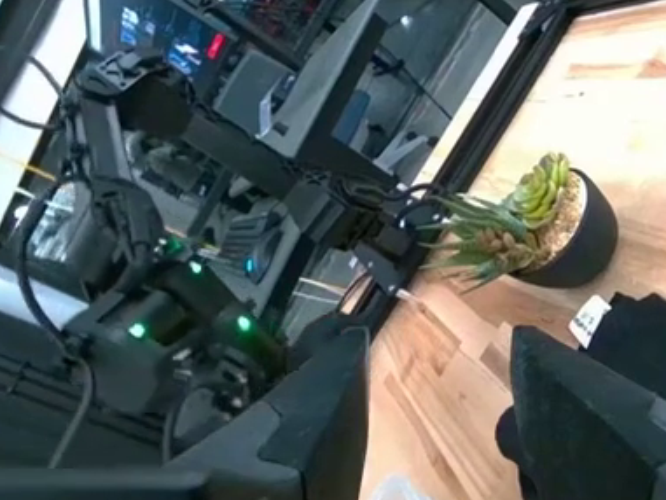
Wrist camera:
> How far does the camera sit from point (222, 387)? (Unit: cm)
It's 41.1 centimetres away.
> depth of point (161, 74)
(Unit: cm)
Approximately 63.3 centimetres.
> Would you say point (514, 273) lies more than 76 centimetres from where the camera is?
no
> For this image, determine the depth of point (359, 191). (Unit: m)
It's 0.709 metres away.
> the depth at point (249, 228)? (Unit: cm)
Somewhere near 139.4 centimetres.
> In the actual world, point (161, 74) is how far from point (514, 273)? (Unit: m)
Around 0.432 metres, point to point.
